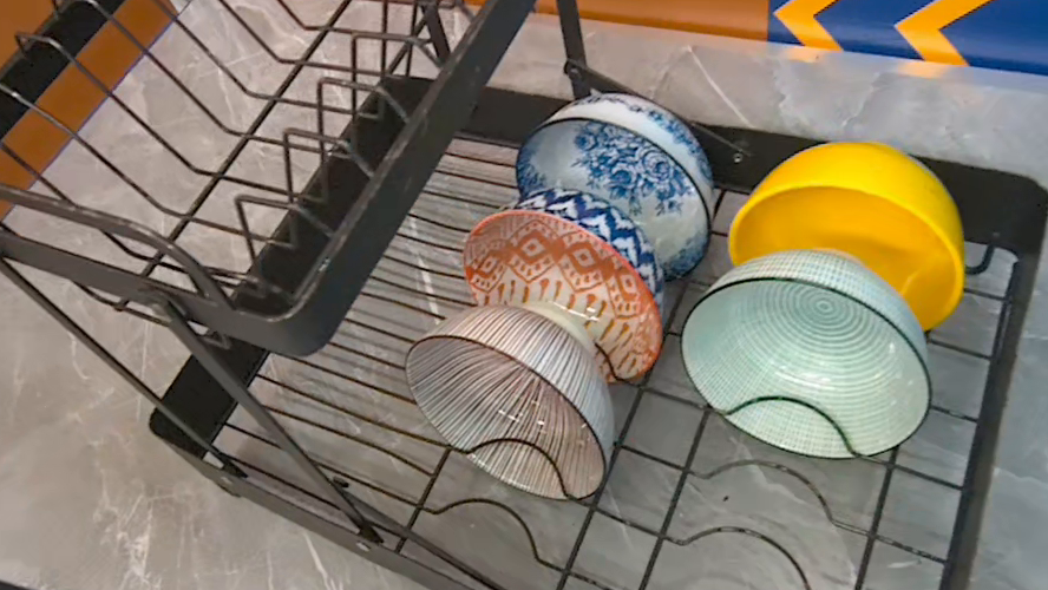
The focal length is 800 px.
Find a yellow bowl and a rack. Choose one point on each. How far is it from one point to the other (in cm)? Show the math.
Yellow bowl: at (856, 198), depth ≈ 37.2 cm
Rack: at (754, 582), depth ≈ 39.6 cm
Offset across the image ≈ 17.9 cm
Depth offset = 39.6 - 37.2 = 2.4 cm
Straight-line distance = sqrt(offset across the image^2 + depth offset^2) = sqrt(17.9^2 + 2.4^2) = 18.1 cm
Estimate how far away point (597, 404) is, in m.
0.370
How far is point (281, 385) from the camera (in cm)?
51.4
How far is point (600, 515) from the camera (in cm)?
43.3
